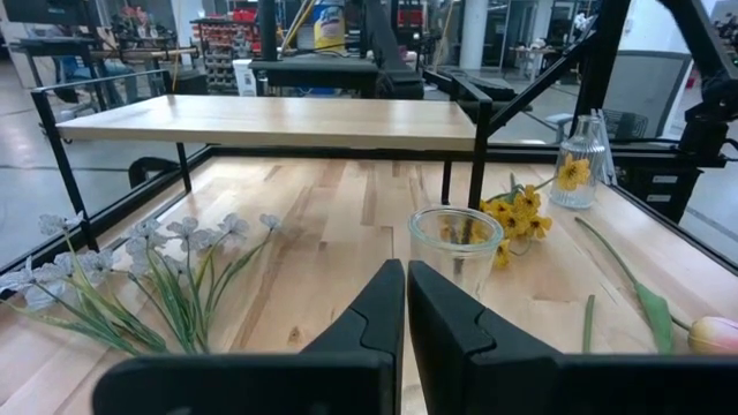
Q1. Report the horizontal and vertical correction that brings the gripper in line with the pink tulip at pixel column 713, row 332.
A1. The offset is 26.6 cm to the right and 14.0 cm down.

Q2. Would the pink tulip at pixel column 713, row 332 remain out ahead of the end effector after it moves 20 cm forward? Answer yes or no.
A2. no

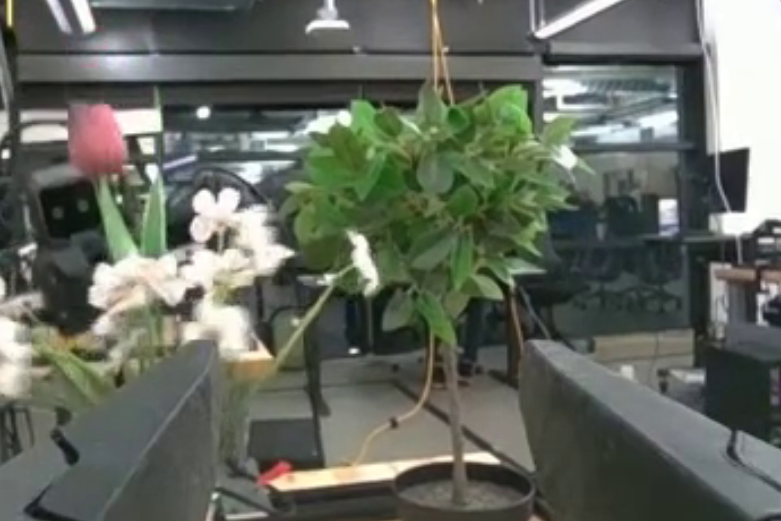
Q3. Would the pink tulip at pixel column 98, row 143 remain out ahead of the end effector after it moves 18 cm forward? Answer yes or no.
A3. yes

